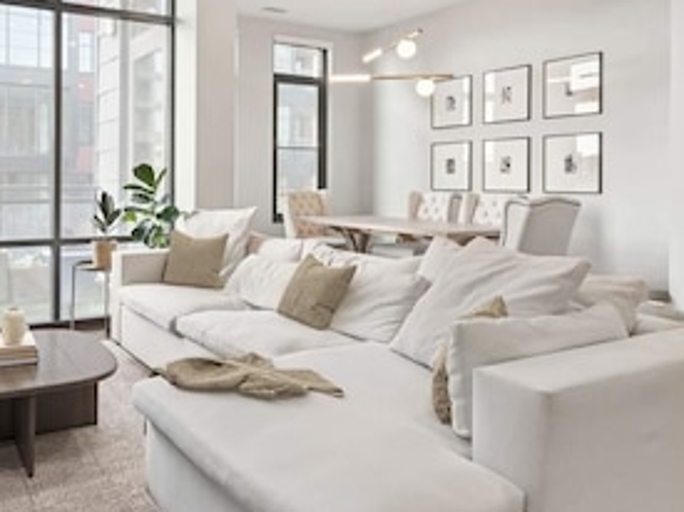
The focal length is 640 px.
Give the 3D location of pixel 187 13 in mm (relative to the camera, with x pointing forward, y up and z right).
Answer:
(4838, 1952, -1249)

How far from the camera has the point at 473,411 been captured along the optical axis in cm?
189

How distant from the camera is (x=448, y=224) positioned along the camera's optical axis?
6.26 meters

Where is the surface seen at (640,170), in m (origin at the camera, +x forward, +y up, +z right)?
(6.12, 0.79, 2.46)

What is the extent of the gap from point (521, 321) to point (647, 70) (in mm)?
4705

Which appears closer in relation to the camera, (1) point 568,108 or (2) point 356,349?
(2) point 356,349

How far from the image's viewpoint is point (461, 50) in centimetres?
742

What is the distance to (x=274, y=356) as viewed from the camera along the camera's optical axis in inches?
111

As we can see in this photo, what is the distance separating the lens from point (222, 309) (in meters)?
3.68

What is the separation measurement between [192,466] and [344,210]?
6.80 meters

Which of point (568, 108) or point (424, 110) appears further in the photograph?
point (424, 110)

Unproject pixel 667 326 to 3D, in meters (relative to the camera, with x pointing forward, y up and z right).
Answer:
(2.55, -0.22, 1.08)

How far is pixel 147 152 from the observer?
5.16 metres

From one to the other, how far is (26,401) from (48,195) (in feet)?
8.56

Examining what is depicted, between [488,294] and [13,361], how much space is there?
6.54ft

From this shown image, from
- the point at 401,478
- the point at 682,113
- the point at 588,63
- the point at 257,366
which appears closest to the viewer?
the point at 401,478

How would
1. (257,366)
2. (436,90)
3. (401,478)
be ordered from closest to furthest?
(401,478) < (257,366) < (436,90)

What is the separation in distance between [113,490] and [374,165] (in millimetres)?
6656

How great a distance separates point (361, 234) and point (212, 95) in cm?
239

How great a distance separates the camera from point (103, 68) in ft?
15.7

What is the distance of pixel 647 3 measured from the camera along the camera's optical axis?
19.2 ft

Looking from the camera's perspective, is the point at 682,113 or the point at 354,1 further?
the point at 354,1

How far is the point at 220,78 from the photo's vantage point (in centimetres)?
492
